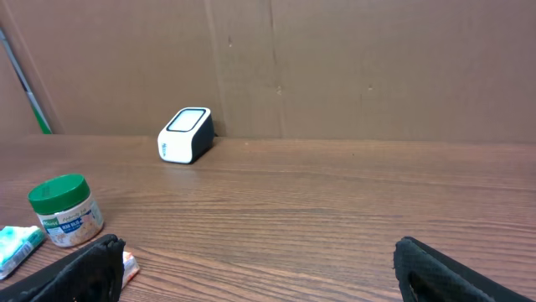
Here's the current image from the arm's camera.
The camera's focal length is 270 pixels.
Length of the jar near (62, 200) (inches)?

Around 3.8 inches

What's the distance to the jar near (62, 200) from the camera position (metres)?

Around 0.351 metres

